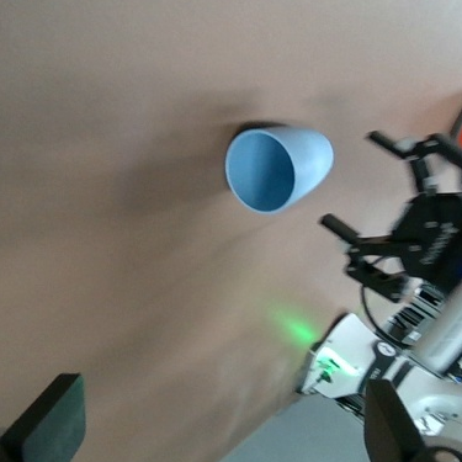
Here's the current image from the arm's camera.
Work out where to send the fingers, relative to themselves, to reach the light-blue cup. Reply in plain English. About 3.0 centimetres right, 9.5 centimetres up and 35.3 centimetres forward.
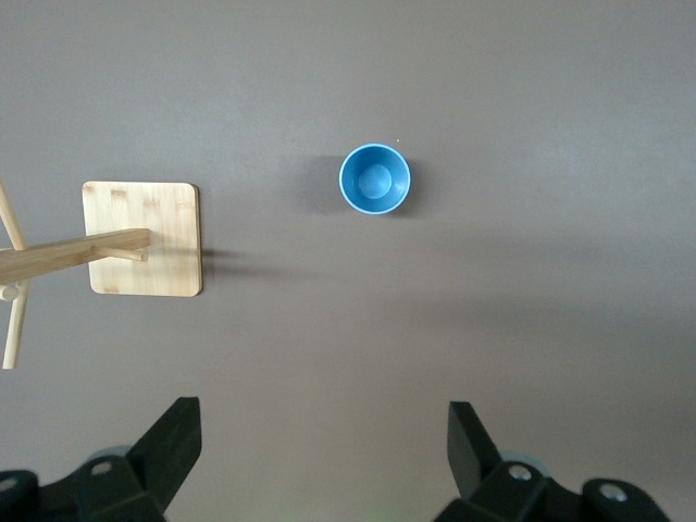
Work out where to send the fingers, relative to themselves, to reach the light-blue cup. Reply in plain English. About 4.2 centimetres right, 14.9 centimetres up and 41.9 centimetres forward.
